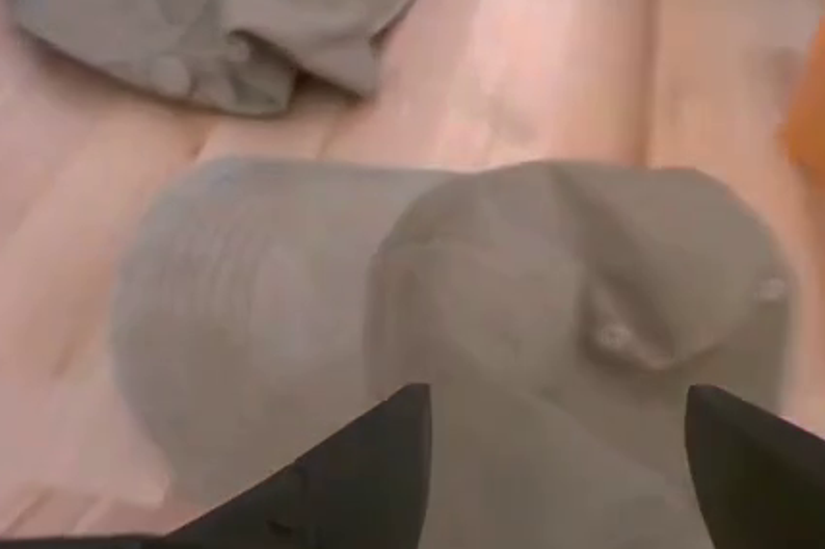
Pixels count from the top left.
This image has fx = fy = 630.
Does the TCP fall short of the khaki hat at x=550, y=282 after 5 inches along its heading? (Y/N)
N
